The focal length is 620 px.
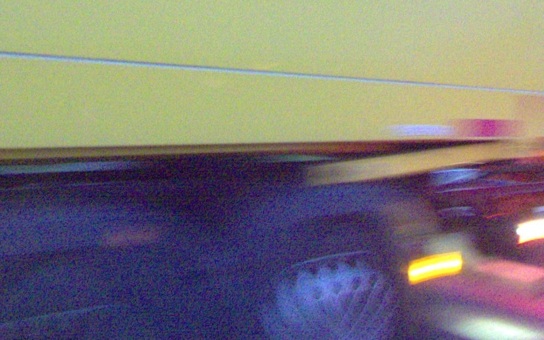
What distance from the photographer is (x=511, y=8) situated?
143 inches

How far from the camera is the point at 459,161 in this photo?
138 inches

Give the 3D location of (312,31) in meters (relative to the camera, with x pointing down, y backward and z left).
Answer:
(-0.60, -2.72, -0.18)

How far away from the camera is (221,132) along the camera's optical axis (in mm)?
2444

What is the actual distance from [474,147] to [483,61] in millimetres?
487

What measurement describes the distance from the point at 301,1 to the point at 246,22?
31 cm

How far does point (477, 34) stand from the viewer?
137 inches

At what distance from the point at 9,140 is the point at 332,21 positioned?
149 centimetres

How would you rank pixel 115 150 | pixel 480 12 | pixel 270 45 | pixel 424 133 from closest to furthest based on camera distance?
pixel 115 150, pixel 270 45, pixel 424 133, pixel 480 12

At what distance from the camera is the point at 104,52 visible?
2.14 metres

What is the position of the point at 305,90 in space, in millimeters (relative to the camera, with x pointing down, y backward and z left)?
(-341, -2731, -150)

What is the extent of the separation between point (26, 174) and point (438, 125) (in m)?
2.03

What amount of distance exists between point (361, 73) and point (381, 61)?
0.18m

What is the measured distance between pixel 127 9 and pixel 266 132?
2.49 ft

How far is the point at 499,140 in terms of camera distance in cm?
386

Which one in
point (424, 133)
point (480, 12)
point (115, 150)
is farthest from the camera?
point (480, 12)

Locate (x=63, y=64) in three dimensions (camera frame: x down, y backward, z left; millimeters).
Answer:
(-335, -2057, 682)

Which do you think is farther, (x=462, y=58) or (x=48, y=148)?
(x=462, y=58)

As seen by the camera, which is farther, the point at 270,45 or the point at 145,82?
the point at 270,45

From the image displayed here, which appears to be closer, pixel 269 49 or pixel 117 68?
pixel 117 68

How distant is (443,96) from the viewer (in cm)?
332

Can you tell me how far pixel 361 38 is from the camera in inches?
115

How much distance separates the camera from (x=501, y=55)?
3616 millimetres
